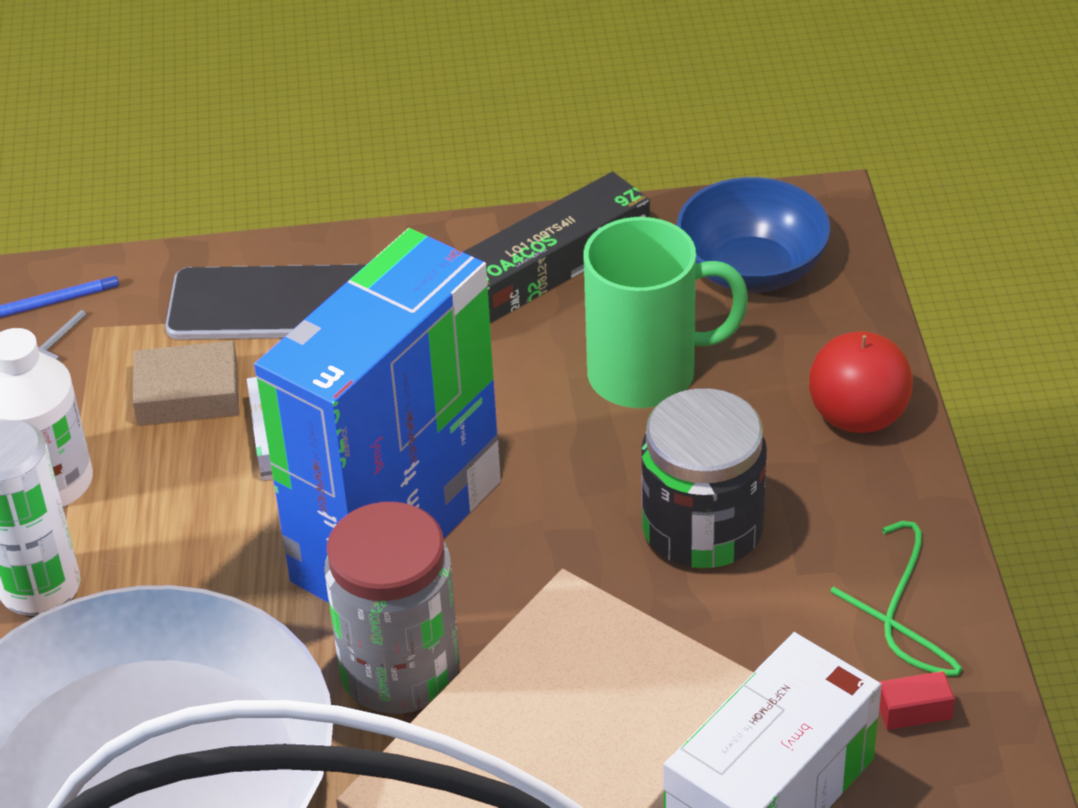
[INFO] estimated depth of the can at x=32, y=525: 4.9 ft.
[INFO] the box at x=185, y=382-to-point at x=401, y=63 depth gap: 5.2 ft.
[INFO] farthest of the point at x=988, y=760 and the point at x=564, y=805: The point at x=988, y=760.
[INFO] the jar at x=703, y=478 range from camera: 4.9 ft.
[INFO] the point at x=59, y=610 camera range: 4.9 ft.
